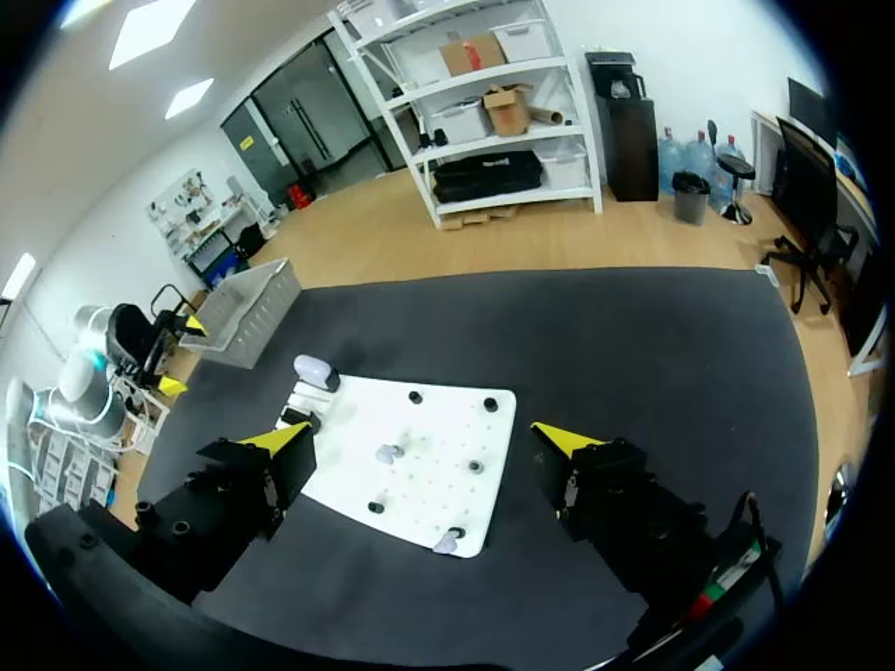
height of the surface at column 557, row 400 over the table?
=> 0 mm
